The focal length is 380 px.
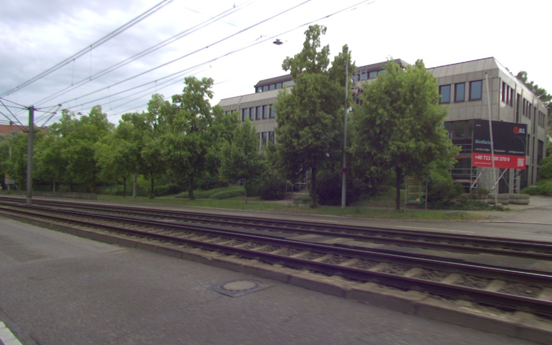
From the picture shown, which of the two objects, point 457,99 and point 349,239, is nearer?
point 349,239

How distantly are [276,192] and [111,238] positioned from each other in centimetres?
2678

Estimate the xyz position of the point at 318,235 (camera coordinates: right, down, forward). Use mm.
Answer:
(1242, 1765, 10766)

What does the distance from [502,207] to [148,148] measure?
3344 centimetres

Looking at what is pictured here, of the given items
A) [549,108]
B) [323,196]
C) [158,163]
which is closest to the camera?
[323,196]

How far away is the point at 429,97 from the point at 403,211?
6.55 metres

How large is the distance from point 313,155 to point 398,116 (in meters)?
5.68

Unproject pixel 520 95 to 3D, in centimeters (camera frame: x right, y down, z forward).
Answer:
(2381, -729, 3521)

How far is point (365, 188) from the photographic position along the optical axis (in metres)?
31.2

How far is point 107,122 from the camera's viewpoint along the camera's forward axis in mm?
57305

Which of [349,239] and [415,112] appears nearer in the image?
[349,239]

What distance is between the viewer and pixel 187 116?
35.4 meters

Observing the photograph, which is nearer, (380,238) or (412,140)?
(380,238)

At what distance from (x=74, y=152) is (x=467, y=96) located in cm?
4770

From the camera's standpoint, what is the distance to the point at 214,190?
47.2 metres

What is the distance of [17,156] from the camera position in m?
83.1

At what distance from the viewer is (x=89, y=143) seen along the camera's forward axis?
52.8 m

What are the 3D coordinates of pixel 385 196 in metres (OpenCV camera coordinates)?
(8.55, 1.84, 28.75)

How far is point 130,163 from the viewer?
130 ft

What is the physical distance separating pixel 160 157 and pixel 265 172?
10.5 meters

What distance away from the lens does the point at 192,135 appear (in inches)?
1393

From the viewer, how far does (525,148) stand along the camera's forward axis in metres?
24.7

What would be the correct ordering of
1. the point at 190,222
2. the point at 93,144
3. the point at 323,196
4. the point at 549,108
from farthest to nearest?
the point at 93,144 → the point at 549,108 → the point at 323,196 → the point at 190,222
